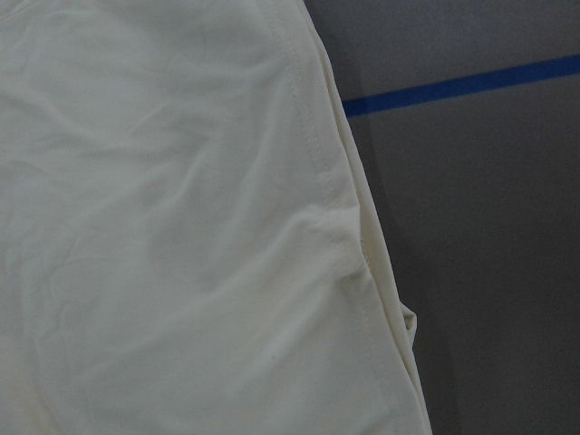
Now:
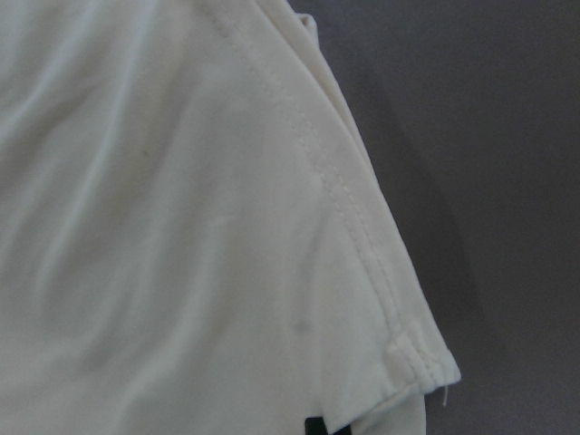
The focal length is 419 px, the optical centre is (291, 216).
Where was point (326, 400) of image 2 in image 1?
out of view
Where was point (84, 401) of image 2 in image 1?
out of view
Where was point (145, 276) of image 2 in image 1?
out of view
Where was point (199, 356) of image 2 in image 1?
out of view
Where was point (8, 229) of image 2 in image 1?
[186, 397]
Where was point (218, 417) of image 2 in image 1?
out of view
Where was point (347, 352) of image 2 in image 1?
out of view
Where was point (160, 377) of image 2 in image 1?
out of view
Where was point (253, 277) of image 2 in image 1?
out of view
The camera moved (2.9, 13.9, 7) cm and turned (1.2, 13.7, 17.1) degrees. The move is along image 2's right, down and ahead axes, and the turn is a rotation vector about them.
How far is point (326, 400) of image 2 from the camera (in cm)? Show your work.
In image 1: out of view, so can't triangulate
Depth ≈ 15.8 cm
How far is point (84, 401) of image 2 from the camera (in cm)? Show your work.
In image 1: out of view, so can't triangulate
Depth ≈ 17.4 cm
